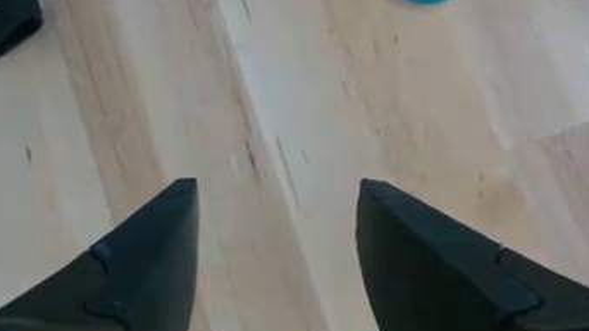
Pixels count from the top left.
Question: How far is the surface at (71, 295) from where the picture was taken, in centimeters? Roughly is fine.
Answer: It's roughly 6 centimeters from the lens.

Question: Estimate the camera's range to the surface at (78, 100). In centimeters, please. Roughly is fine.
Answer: It's roughly 23 centimeters from the lens.

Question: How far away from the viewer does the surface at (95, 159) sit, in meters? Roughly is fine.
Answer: The camera is 0.23 meters from the surface at (95, 159).

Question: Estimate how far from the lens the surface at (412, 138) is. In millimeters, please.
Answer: Approximately 237 millimeters.

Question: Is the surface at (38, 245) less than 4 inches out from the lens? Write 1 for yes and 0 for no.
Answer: 0

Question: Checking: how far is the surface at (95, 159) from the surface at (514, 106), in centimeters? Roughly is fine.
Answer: ~18 centimeters

